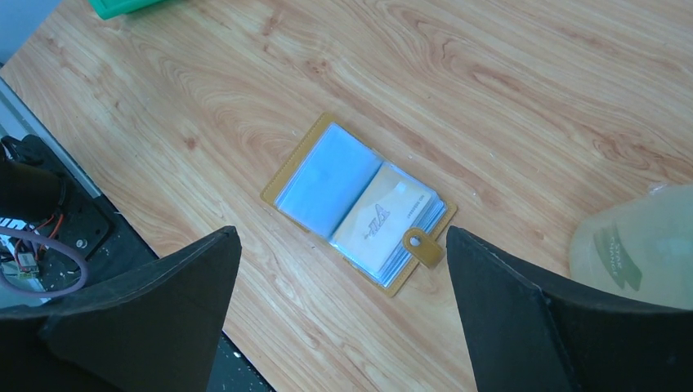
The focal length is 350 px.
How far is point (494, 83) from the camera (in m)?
0.340
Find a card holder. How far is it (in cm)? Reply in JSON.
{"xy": [352, 199], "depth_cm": 33.2}
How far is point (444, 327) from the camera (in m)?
0.302
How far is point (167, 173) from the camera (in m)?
0.402
